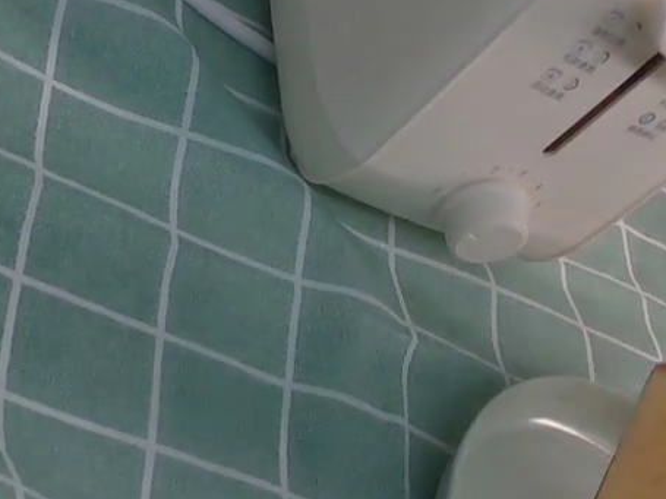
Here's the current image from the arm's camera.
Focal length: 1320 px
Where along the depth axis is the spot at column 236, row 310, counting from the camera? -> I'd say 432 millimetres.
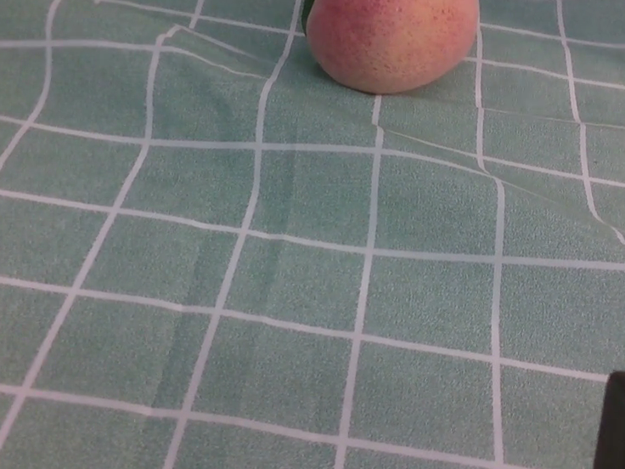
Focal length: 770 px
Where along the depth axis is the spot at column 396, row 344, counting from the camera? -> I'd say 247 millimetres.
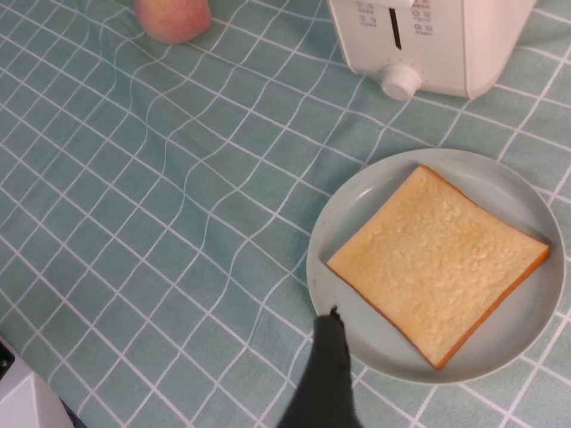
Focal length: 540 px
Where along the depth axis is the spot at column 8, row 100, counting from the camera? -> I'd say 730 millimetres.
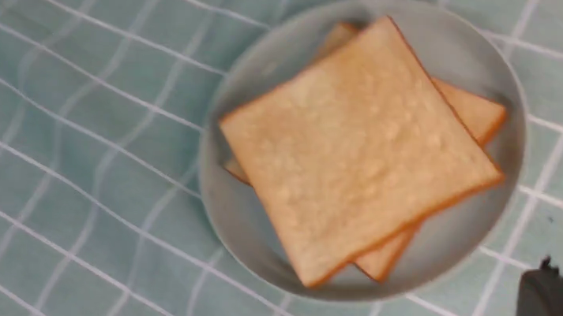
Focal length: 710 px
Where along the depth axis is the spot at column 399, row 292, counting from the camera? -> I'd say 381 millimetres.
